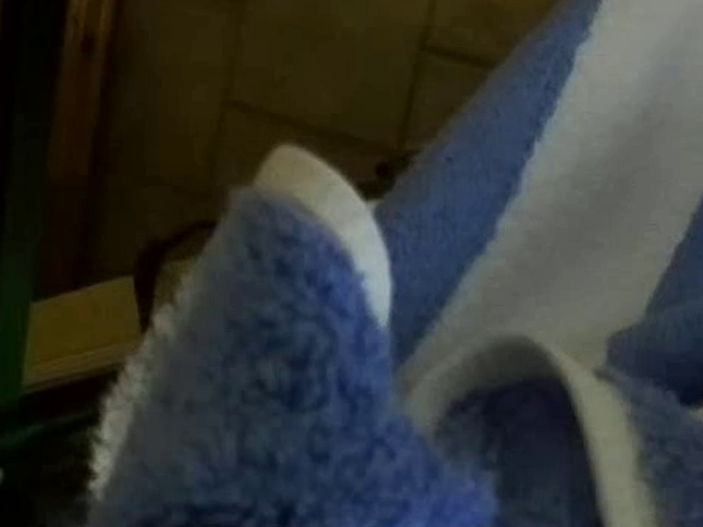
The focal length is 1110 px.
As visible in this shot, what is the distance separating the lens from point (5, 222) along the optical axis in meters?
0.55

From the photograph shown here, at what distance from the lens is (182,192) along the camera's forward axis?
180.8 centimetres

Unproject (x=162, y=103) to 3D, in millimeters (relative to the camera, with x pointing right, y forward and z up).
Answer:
(-299, 1803, 255)

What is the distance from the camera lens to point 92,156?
1868 millimetres

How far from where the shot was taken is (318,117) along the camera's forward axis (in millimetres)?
1674

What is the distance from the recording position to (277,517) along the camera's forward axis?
12.4cm

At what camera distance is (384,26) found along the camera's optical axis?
5.275ft

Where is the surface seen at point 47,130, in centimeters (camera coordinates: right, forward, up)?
(-14.6, 54.9, 6.4)

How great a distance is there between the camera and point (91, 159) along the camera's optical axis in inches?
73.53

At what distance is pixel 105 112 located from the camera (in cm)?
186.0

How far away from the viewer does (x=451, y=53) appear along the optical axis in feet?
5.14
